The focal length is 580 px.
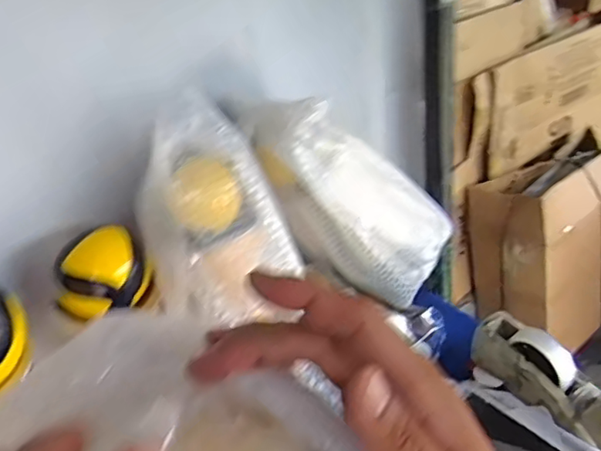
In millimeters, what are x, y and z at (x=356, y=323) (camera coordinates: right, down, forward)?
(24, 41, 244)

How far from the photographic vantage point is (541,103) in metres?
1.660

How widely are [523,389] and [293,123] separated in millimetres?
455

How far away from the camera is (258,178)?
2.294 ft

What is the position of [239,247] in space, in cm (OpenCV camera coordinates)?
(-6.9, 2.5, 68.4)

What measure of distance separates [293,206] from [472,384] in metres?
0.350

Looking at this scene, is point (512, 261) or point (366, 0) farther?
point (512, 261)

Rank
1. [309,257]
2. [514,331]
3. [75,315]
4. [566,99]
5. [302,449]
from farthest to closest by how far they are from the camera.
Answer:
[566,99] → [309,257] → [514,331] → [75,315] → [302,449]

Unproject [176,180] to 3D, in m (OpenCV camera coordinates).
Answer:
(-0.137, -0.051, 0.659)

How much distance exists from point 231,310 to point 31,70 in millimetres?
482

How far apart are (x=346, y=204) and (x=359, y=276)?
12.9cm

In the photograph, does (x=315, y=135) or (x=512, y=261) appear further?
(x=512, y=261)

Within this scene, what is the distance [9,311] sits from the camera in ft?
2.039

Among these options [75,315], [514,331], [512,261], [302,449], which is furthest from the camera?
[512,261]

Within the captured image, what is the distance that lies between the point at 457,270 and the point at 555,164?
420mm

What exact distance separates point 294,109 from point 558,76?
124.0cm

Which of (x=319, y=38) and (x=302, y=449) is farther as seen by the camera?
(x=319, y=38)

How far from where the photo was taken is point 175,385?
0.807ft

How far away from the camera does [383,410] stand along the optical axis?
225 millimetres

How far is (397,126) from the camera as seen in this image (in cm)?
95.2

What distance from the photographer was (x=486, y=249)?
5.463 ft

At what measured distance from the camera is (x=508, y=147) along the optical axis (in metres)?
1.667

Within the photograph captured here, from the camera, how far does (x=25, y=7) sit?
857 mm
